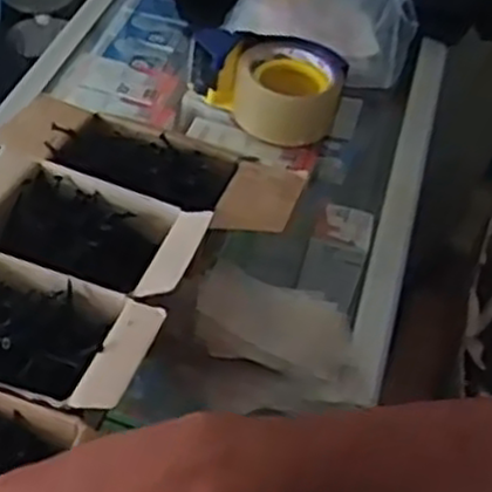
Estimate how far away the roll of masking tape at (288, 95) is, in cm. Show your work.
Endpoints: (233, 93), (341, 93)
Physical size: about 10.1 cm
Size in the image = 341 - 233 = 108 px
Focal length: about 840 px
Depth = focal length * physical size / size in the image = 840 * 10.1 / 108 = 78.6 cm
